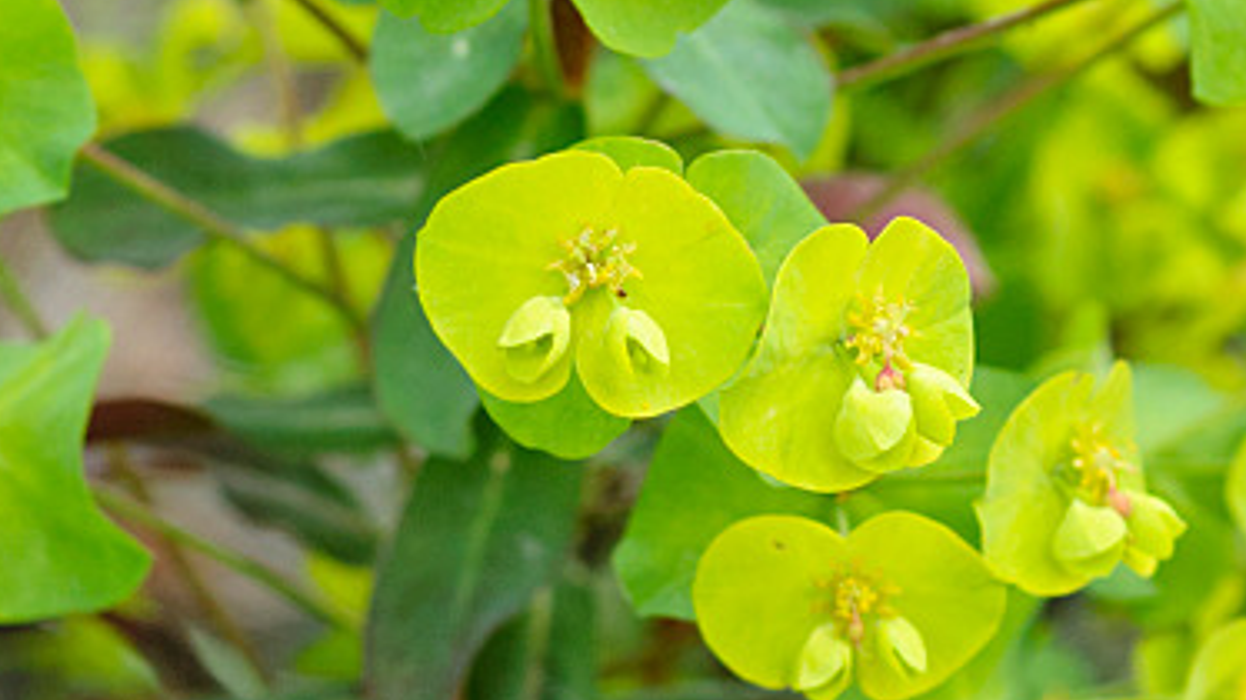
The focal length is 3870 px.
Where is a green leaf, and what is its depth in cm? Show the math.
Location: (234, 191)
Edges: (58, 215), (421, 171)
Apparent size = √((421 - 58)² + (215 - 171)²) = 366 px
Actual size ≈ 2.5 cm
Distance from the camera = focal length · actual size / apparent size = 3870 · 2.5 / 366 = 26.4 cm
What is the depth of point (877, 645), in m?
0.23
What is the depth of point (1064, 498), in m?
0.23
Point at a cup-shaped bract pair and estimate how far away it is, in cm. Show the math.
Location: (591, 281)
Edges: (418, 251), (761, 315)
Apparent size = √((761 - 418)² + (315 - 251)²) = 349 px
Actual size ≈ 2.0 cm
Distance from the camera = focal length · actual size / apparent size = 3870 · 2.0 / 349 = 22.2 cm
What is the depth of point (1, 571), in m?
0.24
